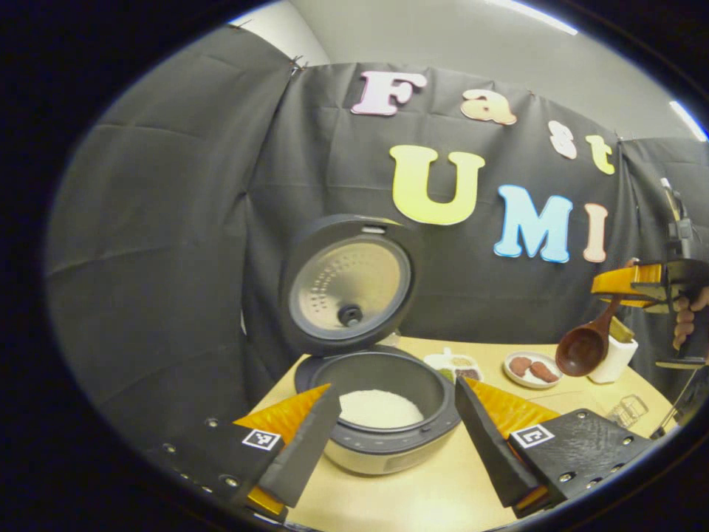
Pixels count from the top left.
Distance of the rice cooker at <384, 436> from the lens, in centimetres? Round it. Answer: 22 cm
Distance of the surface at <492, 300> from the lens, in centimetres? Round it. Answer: 78 cm
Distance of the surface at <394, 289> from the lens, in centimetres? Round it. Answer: 42 cm
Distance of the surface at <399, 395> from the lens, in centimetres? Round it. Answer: 41 cm
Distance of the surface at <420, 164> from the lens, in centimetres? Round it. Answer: 75 cm
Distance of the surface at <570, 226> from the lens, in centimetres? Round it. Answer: 66 cm
